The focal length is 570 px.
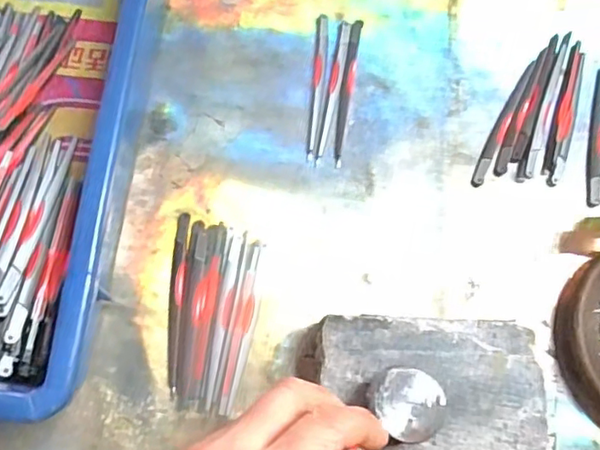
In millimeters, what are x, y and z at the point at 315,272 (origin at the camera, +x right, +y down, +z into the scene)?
(10, 29, 349)

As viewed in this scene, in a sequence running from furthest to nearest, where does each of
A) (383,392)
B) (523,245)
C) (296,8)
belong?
(296,8)
(523,245)
(383,392)

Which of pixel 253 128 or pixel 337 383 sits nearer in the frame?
pixel 337 383

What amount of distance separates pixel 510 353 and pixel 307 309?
0.12 metres

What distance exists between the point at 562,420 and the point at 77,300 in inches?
10.86

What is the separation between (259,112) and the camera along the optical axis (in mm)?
381

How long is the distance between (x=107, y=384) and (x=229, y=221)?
11.8cm

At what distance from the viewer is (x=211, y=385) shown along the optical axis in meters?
0.33

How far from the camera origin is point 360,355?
0.980 feet

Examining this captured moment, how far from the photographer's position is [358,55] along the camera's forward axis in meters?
0.39

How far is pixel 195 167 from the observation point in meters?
0.36

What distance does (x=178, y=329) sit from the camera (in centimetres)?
33.4

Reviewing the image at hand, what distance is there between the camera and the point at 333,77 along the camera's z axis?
388mm

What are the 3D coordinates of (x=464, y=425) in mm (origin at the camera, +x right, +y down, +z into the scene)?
(84, 103, 291)

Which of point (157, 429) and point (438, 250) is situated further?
point (438, 250)

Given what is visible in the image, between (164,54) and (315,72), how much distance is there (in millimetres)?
104

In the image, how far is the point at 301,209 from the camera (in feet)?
1.19

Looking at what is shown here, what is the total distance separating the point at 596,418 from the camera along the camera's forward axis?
339mm

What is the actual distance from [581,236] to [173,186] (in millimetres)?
268

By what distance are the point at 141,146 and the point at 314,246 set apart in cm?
13.1

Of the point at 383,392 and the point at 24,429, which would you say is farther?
the point at 24,429

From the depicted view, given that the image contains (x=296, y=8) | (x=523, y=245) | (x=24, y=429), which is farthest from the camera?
(x=296, y=8)

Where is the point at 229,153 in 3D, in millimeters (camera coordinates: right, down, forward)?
(-46, -46, 370)
